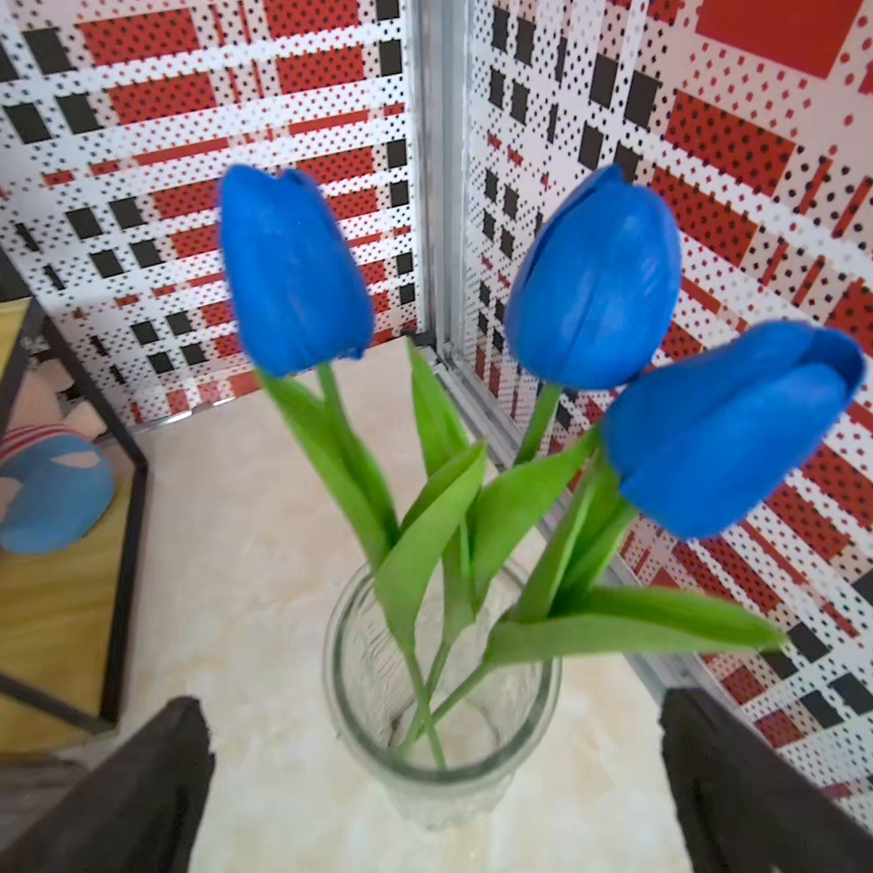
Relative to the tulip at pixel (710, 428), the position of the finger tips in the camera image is lower.
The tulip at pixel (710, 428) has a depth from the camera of 89 mm.
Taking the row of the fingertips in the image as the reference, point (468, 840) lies below it.
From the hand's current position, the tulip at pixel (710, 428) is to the right.
